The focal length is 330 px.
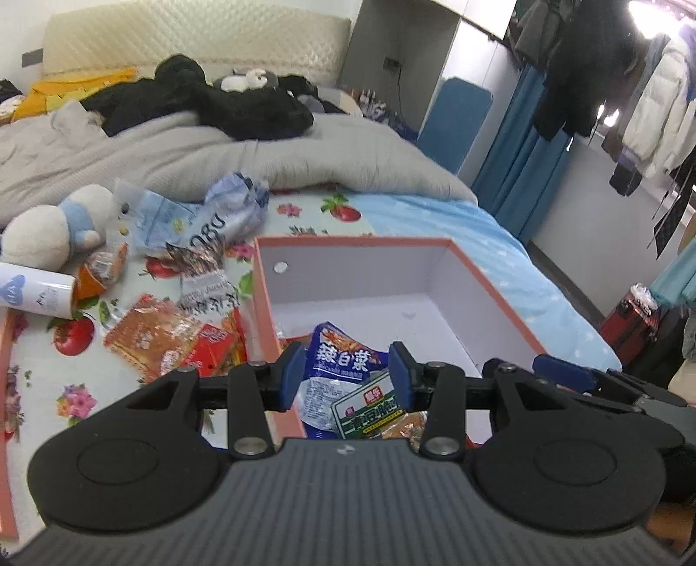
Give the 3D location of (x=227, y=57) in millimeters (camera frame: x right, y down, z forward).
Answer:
(-652, -1172, 1391)

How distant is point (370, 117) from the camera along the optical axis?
183.8 centimetres

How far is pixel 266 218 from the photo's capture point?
24.51 inches

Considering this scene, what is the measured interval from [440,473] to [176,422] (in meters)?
0.058

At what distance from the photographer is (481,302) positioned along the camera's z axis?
44.1cm

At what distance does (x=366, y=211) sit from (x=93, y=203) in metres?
0.564

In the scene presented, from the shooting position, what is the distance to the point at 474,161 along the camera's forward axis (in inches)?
86.11

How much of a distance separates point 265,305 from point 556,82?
4.427ft

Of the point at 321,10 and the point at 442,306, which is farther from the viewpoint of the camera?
the point at 321,10

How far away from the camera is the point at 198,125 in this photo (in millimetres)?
724

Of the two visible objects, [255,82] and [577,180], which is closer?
[255,82]

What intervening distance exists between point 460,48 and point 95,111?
1814 millimetres

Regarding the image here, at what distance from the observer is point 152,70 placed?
4.050 feet

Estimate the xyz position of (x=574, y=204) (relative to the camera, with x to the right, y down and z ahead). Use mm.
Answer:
(1557, -474, 1797)

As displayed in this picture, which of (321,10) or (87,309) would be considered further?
(321,10)

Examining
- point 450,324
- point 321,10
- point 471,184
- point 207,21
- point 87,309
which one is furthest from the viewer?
point 471,184

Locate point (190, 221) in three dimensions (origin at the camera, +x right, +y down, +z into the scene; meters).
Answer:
(-0.263, -0.088, 0.497)

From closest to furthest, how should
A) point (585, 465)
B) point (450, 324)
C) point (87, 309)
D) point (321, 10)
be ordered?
point (585, 465) < point (87, 309) < point (450, 324) < point (321, 10)

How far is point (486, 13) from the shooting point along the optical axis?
4.290ft

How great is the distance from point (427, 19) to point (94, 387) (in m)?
2.206

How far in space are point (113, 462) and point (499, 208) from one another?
249.6 cm

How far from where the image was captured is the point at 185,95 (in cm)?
69.4

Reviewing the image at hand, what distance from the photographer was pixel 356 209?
0.726 metres
